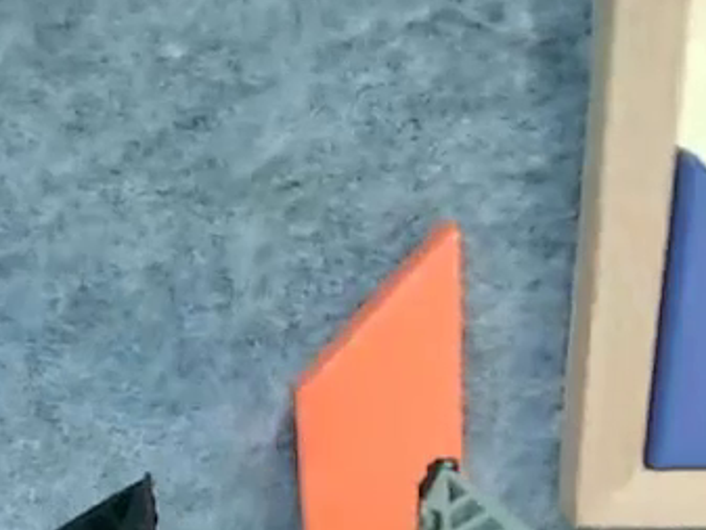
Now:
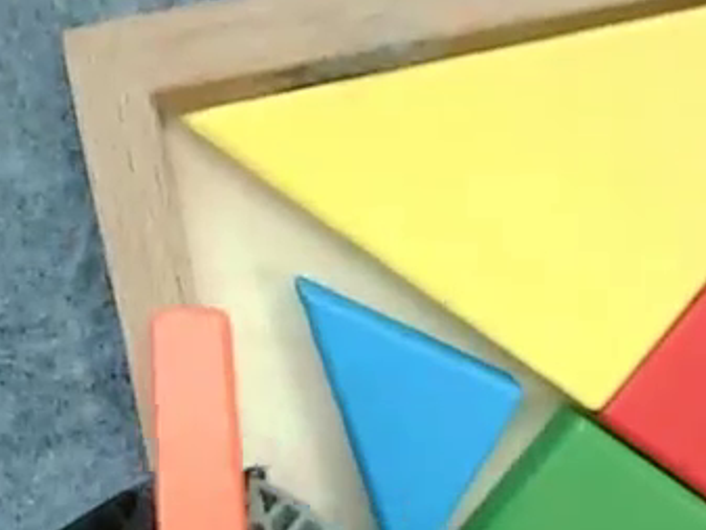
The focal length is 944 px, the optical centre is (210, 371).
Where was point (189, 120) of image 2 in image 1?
out of view
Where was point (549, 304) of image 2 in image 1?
out of view
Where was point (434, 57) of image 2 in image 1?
out of view
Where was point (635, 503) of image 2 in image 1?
out of view
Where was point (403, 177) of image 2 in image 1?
out of view
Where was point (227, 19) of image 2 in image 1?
out of view
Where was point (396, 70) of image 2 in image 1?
out of view
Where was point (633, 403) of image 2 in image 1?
out of view
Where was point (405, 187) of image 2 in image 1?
out of view
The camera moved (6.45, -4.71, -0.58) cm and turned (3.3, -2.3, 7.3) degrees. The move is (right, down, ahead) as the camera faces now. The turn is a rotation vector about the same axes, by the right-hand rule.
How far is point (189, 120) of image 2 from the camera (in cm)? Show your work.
Match in image 1: out of view, so can't triangulate
Depth ≈ 12.5 cm
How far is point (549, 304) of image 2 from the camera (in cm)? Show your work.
Match in image 1: out of view, so can't triangulate
Depth ≈ 12.7 cm
